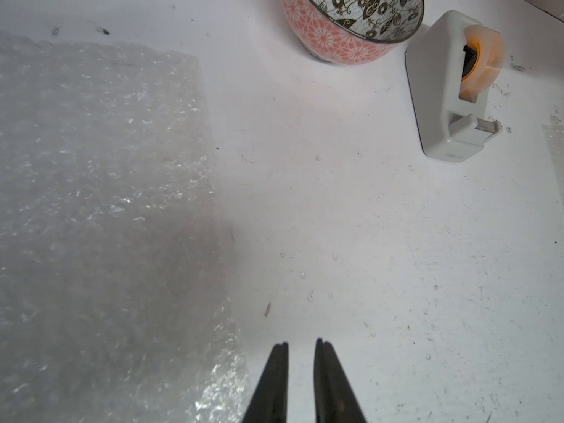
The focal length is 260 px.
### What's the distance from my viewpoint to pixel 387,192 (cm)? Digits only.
20.2

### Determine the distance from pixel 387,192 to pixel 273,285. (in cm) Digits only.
11.5

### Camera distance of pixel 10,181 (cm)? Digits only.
13.4

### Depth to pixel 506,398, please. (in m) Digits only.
0.187

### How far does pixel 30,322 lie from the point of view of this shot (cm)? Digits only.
12.3

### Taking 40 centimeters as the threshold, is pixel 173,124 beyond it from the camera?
No.

